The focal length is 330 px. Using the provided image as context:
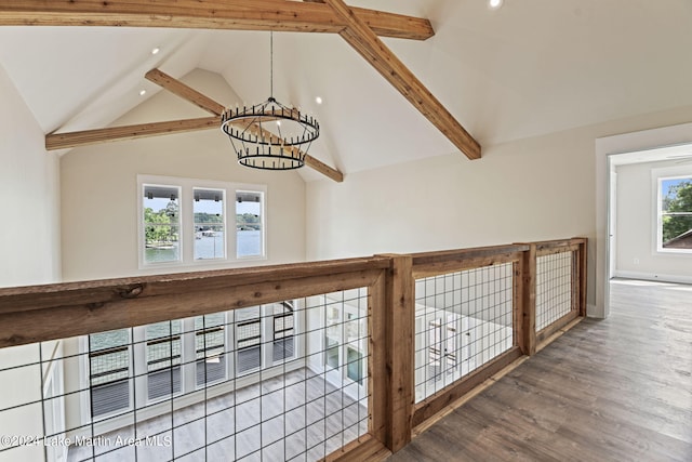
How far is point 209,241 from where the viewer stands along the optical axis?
768 cm

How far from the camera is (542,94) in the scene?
13.5 ft

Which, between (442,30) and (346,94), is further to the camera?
(346,94)

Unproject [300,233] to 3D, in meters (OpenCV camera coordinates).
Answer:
(-1.32, 0.06, 9.32)

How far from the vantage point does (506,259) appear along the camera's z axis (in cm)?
272

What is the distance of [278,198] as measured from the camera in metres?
8.81

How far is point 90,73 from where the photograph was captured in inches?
151

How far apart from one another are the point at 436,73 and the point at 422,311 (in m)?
4.12

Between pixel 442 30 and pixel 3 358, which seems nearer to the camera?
pixel 3 358

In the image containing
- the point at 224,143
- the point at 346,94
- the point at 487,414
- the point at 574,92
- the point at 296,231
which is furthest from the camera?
the point at 296,231

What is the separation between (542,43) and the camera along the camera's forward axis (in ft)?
11.8

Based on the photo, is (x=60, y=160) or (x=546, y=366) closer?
(x=546, y=366)

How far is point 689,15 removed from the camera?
2861 mm

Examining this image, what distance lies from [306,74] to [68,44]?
11.6 ft

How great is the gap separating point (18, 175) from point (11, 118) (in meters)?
0.61

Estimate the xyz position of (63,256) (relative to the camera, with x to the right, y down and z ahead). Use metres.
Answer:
(-5.12, 0.47, 5.89)

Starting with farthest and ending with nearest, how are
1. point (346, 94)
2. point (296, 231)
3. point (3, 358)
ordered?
point (296, 231) → point (346, 94) → point (3, 358)

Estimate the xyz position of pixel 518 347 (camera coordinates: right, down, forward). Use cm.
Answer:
(153, 104, 289)

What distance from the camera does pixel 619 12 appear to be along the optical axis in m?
3.06

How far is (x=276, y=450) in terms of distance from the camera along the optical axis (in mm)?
5066

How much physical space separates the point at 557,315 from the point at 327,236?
5.60 m

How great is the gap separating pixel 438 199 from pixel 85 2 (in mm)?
5198

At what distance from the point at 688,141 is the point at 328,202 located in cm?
660
